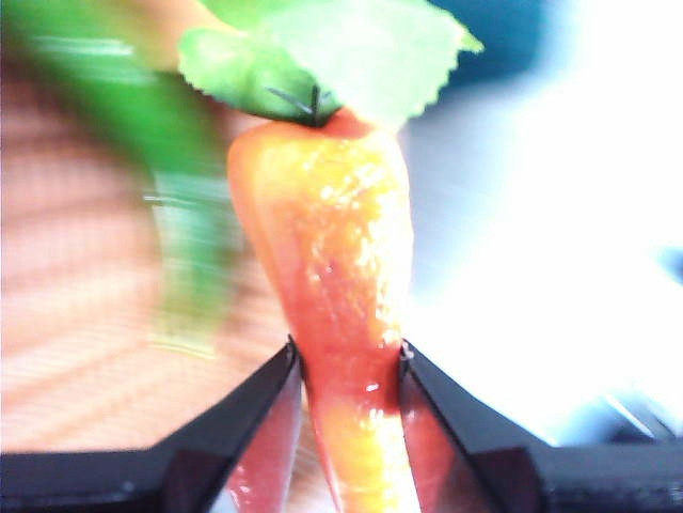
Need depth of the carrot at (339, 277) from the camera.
~11.2cm
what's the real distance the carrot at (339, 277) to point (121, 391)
~13.3cm
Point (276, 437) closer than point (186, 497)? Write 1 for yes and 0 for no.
0
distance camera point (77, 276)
~17.4cm
